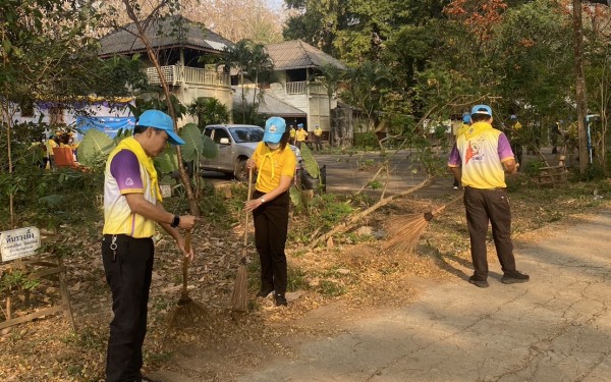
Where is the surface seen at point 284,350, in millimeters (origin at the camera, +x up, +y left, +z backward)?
(-1252, 164, -4176)

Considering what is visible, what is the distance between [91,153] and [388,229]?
6.32 meters

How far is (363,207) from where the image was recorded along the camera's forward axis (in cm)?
952

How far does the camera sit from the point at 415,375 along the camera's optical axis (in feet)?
12.2

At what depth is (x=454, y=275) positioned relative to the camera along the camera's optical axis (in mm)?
6180

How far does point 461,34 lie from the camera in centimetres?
1677

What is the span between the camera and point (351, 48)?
43812mm

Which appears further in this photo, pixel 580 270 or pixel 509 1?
pixel 509 1

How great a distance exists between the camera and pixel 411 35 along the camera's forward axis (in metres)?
38.8

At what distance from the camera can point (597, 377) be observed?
360 cm

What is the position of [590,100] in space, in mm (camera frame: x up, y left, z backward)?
(2535, -7962, -14914)

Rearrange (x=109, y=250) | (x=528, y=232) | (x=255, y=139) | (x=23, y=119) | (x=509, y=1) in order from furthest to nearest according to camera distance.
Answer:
(x=509, y=1) → (x=255, y=139) → (x=528, y=232) → (x=23, y=119) → (x=109, y=250)

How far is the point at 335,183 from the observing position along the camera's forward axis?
1573 cm

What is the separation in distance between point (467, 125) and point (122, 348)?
447cm

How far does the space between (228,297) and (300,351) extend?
1.53 m

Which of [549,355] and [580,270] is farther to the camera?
[580,270]

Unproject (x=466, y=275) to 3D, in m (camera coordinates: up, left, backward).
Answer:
(-0.98, -1.87, -6.17)

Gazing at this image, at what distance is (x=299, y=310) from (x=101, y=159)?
662 cm

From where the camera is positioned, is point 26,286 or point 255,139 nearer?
point 26,286

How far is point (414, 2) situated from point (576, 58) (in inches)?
1131

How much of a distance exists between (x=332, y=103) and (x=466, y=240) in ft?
119

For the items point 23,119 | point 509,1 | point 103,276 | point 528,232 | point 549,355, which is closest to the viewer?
point 549,355

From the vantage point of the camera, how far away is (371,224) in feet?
29.4
